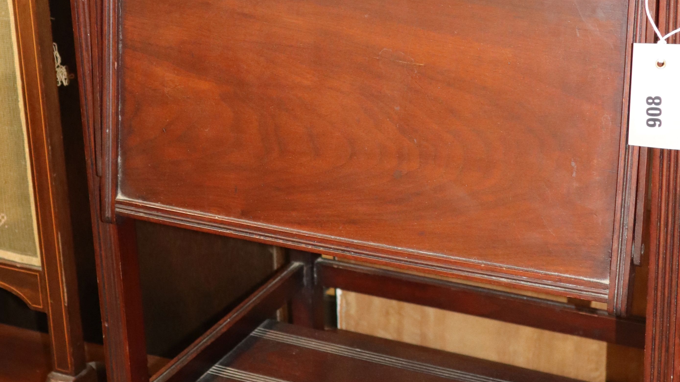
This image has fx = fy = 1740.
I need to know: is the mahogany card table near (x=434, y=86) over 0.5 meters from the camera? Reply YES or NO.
YES
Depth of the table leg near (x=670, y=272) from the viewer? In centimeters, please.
roughly 122.0 centimeters
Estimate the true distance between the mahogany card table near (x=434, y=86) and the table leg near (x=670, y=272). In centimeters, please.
roughly 21.1 centimeters
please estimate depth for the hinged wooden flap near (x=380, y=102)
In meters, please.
roughly 1.251 meters
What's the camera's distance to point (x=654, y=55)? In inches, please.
roughly 45.8 inches
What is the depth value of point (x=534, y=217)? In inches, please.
roughly 48.4 inches
